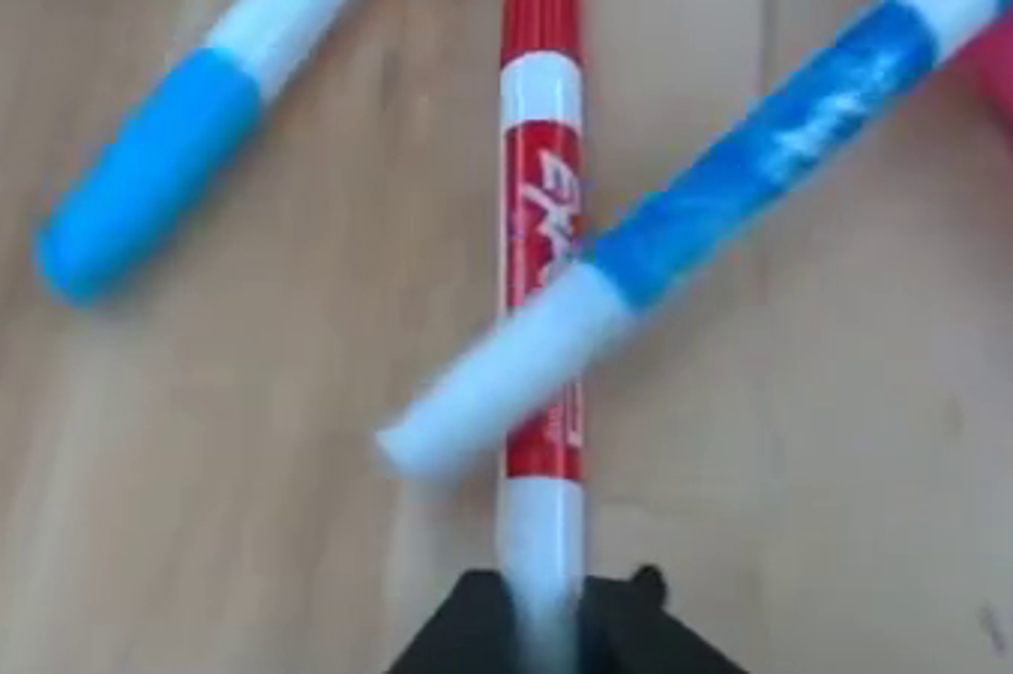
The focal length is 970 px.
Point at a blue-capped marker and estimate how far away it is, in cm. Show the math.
Pixel: (190, 127)
Endpoints: (190, 57), (262, 115)
Size in pixels = √((262 − 190)² + (115 − 57)²) = 92 px
Physical size ≈ 1.2 cm
Distance = focal length × physical size ÷ size in pixels = 970 × 1.2 ÷ 92 = 12.7 cm
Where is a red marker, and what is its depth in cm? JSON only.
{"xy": [543, 79], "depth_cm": 12.7}
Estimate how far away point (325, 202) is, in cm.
13.3
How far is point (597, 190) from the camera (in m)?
0.132
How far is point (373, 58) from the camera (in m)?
0.141
